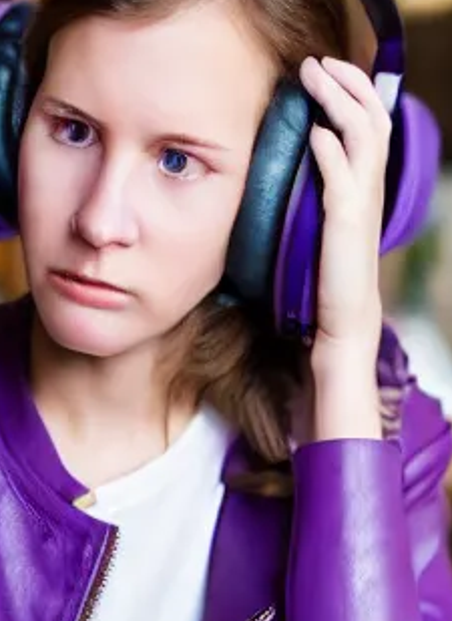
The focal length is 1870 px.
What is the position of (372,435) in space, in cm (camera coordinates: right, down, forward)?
(9, 8, 115)

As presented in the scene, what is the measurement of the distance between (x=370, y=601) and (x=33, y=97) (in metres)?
0.38

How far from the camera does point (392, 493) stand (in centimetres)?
114

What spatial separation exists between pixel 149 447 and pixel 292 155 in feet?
0.72

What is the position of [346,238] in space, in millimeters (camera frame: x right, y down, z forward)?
(73, -44, 1135)

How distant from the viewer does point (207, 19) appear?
1117 mm

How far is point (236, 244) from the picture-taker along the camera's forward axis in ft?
3.80

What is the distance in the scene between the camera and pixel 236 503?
120 cm

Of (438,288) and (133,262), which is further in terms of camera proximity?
(438,288)

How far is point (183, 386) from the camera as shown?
1227 millimetres

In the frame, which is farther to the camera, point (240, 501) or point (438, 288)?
point (438, 288)

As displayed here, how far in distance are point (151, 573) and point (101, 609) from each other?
4 centimetres

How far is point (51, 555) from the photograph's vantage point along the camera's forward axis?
1146 mm

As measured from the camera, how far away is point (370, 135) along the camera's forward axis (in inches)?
44.9

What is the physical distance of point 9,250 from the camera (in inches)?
267

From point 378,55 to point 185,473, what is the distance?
294 mm

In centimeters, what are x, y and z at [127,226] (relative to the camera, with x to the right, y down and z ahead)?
(-6, -5, 110)

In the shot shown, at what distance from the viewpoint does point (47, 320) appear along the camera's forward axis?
1132mm

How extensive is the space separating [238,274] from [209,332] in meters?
0.07

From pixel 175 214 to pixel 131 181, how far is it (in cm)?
4

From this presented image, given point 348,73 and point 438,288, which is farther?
point 438,288
